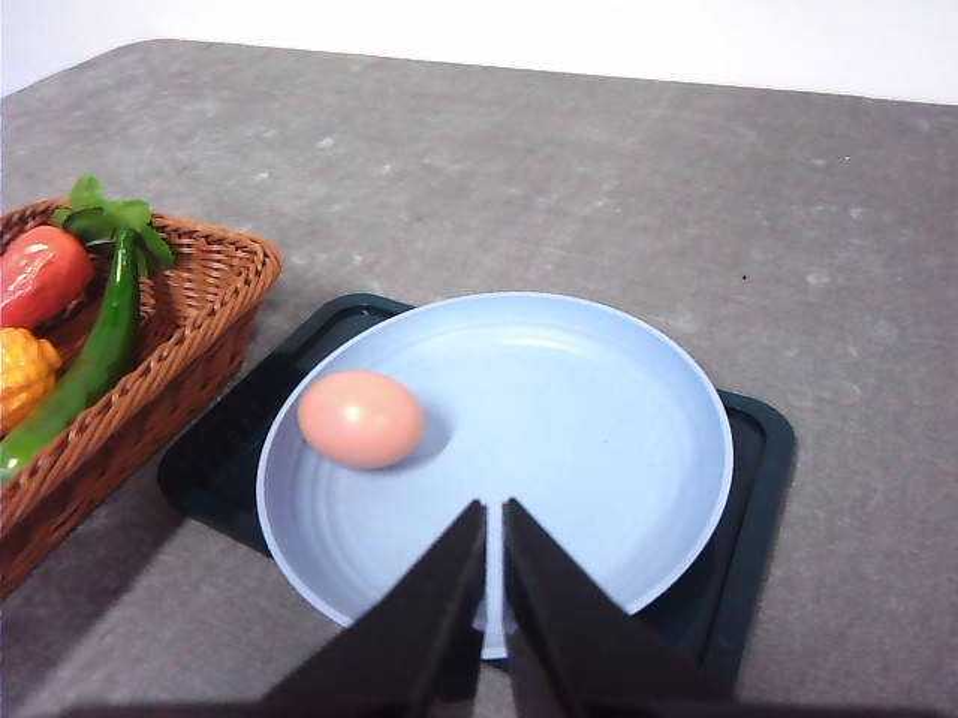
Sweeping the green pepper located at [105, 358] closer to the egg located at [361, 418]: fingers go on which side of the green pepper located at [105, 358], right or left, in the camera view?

left

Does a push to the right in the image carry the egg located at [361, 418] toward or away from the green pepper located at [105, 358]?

away from

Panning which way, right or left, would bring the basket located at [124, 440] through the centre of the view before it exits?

left

